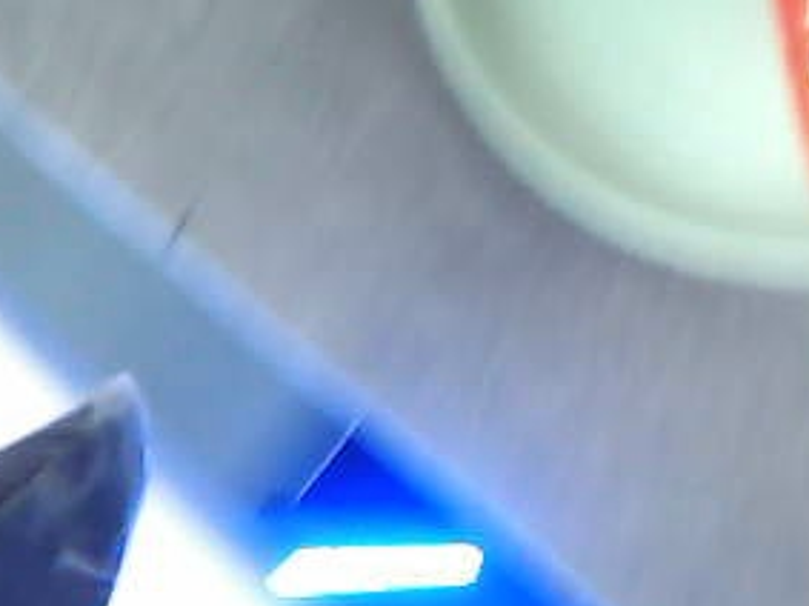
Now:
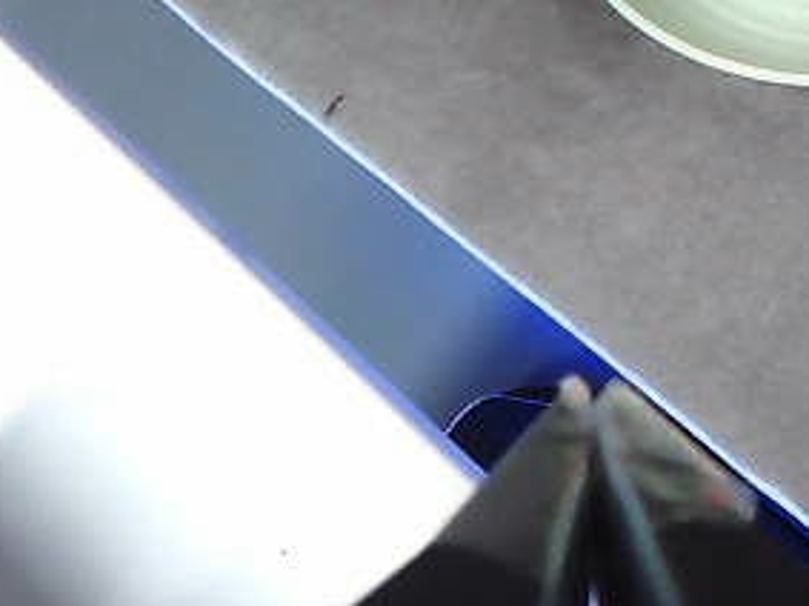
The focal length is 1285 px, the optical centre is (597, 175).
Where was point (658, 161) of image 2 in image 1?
[571, 331]
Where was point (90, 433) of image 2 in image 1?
out of view
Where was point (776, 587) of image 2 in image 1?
on the gripper
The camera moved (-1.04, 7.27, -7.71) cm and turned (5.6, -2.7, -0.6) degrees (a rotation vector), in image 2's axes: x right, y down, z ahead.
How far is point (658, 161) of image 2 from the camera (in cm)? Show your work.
Same point in image 1: (571, 331)
Lens distortion: small
Corrected for the turn = (571, 331) rotated by (-5.6, 2.7, 0.6) degrees = (629, 460)
Shift in y = 460 − 161 = 299 px
Pixels from centre = 460 − 175 = 285 px
Depth = (focal length × move down − pixels from centre × move ahead) ÷ shift = (1285 × 7.27 − 285 × (-7.71)) ÷ 299 = (9341.95 − (-2197.35)) ÷ 299 = 11539.3 ÷ 299 = 38.6 cm
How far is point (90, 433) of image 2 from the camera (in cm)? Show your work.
Same point in image 1: out of view, so can't triangulate
Depth ≈ 41.8 cm
